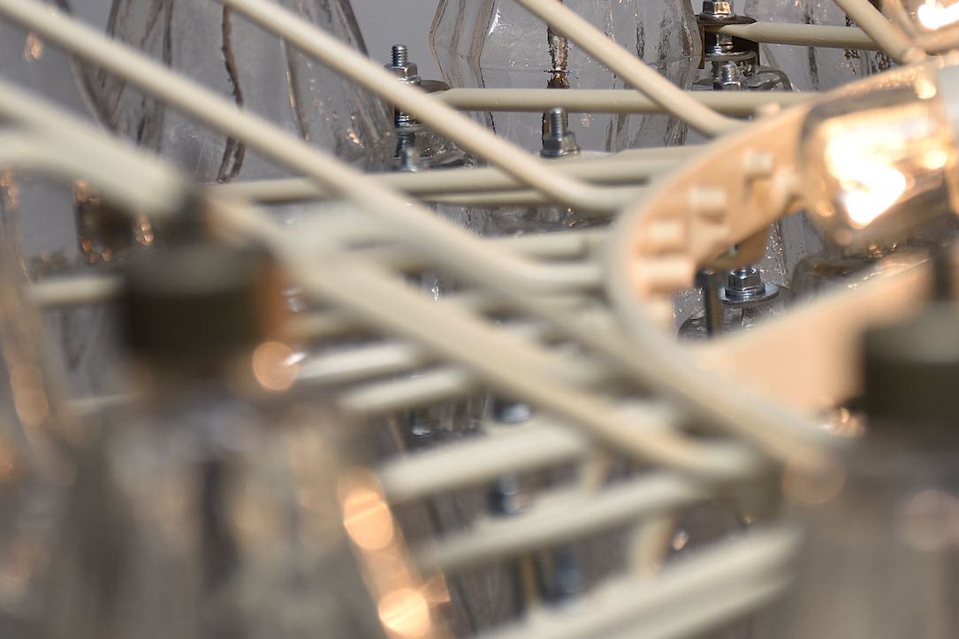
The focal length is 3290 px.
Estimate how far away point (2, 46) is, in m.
0.774
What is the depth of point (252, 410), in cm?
47.1
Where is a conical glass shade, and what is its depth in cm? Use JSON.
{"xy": [39, 72], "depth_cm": 77.9}
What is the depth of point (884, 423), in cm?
45.1
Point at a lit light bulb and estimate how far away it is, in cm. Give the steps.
Pixel: (881, 162)
Edges: (828, 237), (935, 74)
Span in pixels = √((935 − 828)² + (237 − 74)²) = 195 px
True span ≈ 4.1 cm
Depth = focal length × true span ÷ span in pixels = 3290 × 4.1 ÷ 195 = 69.2 cm
